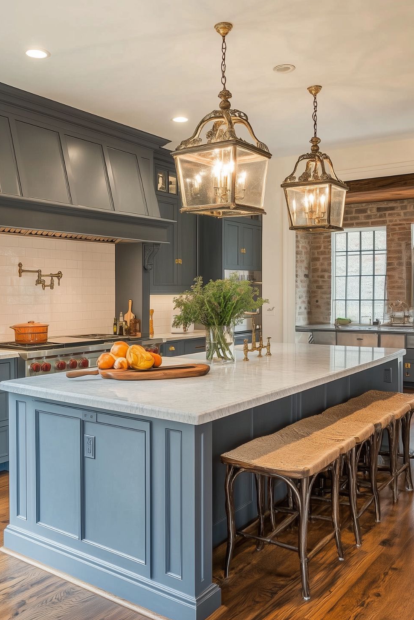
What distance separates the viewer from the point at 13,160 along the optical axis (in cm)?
439

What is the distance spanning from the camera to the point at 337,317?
9250 mm

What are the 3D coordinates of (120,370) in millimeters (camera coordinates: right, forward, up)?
(-467, 2981, -326)

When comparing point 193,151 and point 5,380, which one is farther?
point 5,380

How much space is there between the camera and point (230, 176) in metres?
2.62

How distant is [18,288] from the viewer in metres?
5.01

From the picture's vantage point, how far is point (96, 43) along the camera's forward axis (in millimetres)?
3607

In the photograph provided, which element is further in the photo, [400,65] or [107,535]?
[400,65]

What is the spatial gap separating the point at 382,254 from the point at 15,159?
6214 mm

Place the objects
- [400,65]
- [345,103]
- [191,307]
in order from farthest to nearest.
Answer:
[345,103], [400,65], [191,307]

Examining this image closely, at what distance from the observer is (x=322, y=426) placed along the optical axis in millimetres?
3201

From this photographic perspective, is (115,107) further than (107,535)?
Yes

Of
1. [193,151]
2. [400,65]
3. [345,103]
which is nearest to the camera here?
[193,151]

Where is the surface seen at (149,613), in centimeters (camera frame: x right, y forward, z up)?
(-24, 230, -126)

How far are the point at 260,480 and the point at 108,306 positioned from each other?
3.59 metres

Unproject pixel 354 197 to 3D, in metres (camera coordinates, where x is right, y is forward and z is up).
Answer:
(2.10, 7.93, 1.60)

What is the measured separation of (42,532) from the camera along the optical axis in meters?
2.74

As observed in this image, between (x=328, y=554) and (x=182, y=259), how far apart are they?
4.37m

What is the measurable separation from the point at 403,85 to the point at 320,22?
4.57 feet

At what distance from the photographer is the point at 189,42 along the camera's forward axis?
3611 mm

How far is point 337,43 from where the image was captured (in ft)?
12.0

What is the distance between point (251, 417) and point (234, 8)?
2340 mm

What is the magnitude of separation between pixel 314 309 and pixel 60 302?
5153mm
